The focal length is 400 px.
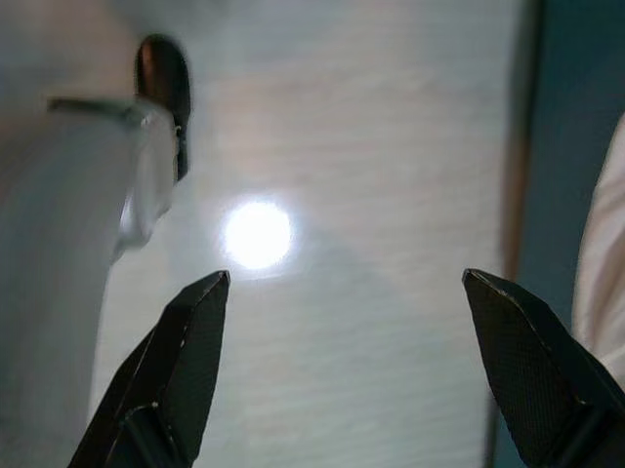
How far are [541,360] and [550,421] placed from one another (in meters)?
0.011

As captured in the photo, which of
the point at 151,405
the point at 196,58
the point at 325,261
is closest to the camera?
the point at 151,405

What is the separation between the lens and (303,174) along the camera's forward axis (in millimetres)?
609

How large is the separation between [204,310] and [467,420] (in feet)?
3.022

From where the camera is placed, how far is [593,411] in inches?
2.63

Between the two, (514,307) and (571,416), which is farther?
(514,307)

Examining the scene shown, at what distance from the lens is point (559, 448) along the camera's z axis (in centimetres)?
7.4

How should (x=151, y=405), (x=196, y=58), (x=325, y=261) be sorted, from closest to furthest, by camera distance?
(x=151, y=405)
(x=196, y=58)
(x=325, y=261)

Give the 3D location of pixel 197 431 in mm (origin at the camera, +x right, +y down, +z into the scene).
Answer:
(-24, 43, 83)

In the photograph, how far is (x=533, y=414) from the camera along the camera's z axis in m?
0.080

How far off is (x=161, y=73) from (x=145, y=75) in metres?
0.021

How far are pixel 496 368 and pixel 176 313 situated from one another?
7.8 cm

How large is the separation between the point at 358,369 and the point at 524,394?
0.725 metres

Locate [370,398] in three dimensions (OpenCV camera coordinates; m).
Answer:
(0.117, 0.341, 0.789)

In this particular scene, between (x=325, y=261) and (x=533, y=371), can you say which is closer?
(x=533, y=371)

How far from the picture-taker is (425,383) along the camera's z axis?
31.41 inches

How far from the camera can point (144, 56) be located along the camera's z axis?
494 millimetres

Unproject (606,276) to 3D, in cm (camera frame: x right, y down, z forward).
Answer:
(35.4, 5.7, 47.0)

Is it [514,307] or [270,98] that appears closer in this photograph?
[514,307]

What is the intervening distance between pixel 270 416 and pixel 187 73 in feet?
2.061

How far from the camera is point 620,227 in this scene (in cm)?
45.4

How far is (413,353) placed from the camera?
776 millimetres

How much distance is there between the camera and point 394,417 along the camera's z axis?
2.660ft
